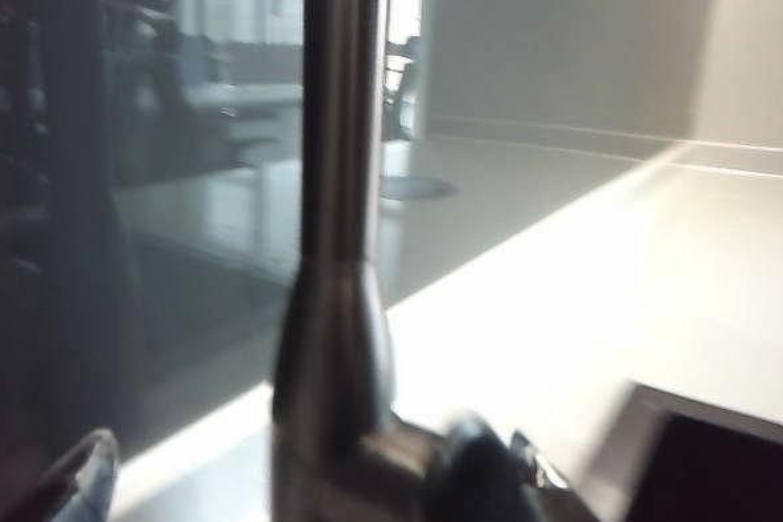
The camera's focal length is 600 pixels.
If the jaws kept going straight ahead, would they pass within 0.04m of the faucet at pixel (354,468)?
No
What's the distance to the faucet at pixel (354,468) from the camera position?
~0.176m
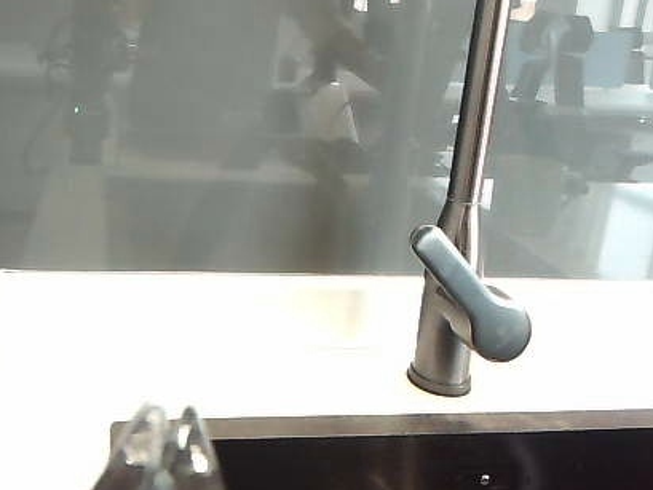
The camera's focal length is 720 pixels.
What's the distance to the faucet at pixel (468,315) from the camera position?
~0.471m
